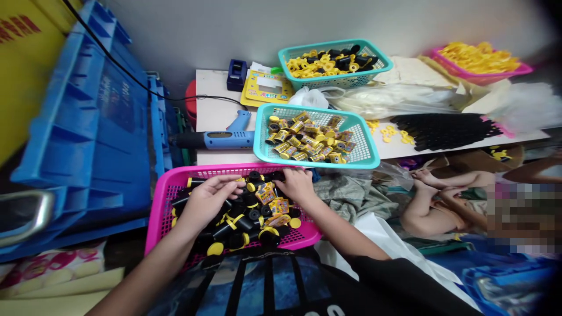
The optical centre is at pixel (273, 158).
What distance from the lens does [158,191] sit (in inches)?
11.19

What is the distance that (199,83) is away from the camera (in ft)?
1.735

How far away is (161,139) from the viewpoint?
0.411 meters

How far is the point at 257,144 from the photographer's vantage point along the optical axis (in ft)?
1.141

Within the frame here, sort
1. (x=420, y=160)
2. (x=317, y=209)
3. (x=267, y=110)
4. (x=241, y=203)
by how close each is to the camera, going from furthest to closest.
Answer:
(x=420, y=160) → (x=267, y=110) → (x=241, y=203) → (x=317, y=209)

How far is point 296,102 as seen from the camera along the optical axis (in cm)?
46.9

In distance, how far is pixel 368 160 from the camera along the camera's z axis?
0.391m

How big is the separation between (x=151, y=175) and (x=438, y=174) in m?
1.648

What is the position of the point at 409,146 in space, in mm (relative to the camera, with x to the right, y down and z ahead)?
(559, -68, 565)

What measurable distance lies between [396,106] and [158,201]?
847mm

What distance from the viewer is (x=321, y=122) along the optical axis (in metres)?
0.498

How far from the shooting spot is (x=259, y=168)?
0.384 metres

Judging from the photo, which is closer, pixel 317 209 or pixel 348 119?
pixel 317 209

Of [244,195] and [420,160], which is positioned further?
[420,160]

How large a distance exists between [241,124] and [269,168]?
0.680ft

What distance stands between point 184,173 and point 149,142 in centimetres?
19.4

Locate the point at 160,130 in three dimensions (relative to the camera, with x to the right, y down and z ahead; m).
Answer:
(-0.346, -0.119, 0.423)

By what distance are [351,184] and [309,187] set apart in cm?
36.6

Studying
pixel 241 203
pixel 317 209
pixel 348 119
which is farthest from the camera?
pixel 348 119

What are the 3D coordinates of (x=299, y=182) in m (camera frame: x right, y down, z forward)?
(0.065, 0.076, 0.338)

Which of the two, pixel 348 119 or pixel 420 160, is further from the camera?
pixel 420 160

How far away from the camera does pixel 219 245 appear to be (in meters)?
0.282

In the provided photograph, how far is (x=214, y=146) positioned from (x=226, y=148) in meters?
0.031
